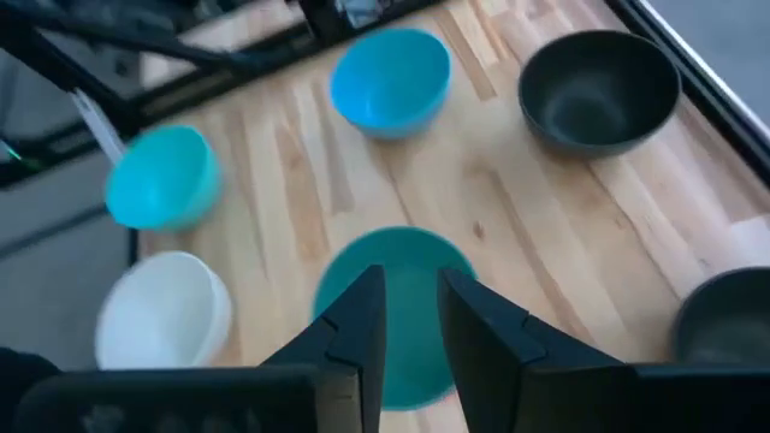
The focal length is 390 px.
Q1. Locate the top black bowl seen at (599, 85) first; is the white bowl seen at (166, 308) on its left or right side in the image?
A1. left

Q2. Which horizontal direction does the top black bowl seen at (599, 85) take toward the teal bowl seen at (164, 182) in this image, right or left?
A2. left

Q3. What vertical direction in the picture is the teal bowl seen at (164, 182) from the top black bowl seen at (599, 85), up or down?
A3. down

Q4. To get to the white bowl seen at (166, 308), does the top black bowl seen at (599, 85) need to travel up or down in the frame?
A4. down

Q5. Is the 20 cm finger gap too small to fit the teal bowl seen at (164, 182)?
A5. no

